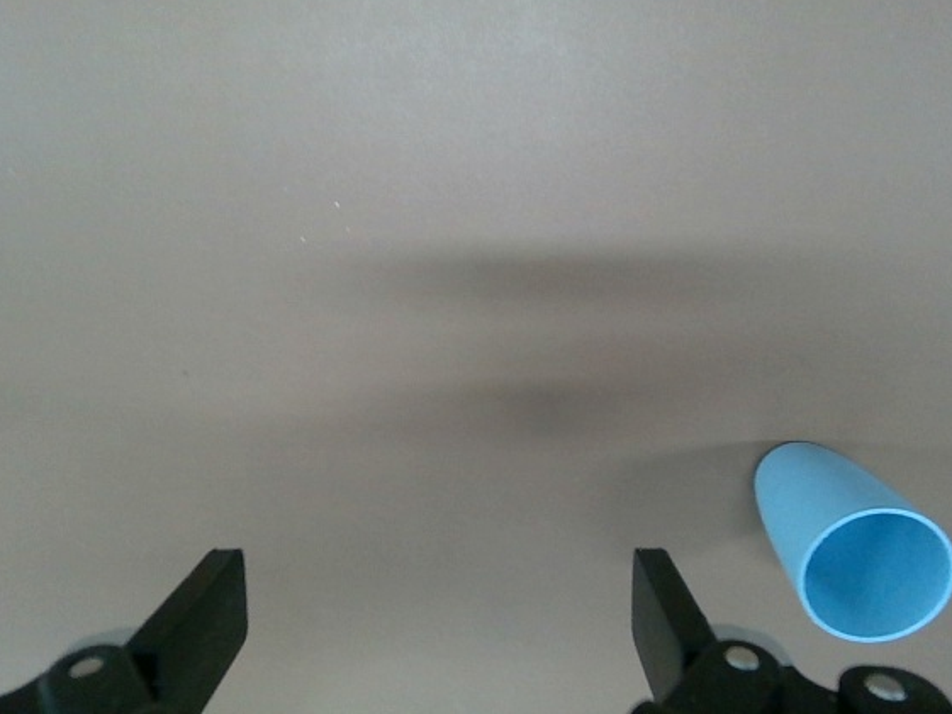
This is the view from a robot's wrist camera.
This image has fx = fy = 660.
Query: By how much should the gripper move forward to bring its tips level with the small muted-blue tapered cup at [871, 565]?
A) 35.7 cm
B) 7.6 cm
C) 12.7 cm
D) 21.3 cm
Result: D
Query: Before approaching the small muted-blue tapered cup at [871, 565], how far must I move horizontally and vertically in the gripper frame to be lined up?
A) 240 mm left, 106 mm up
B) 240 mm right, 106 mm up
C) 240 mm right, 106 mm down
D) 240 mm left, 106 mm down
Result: C
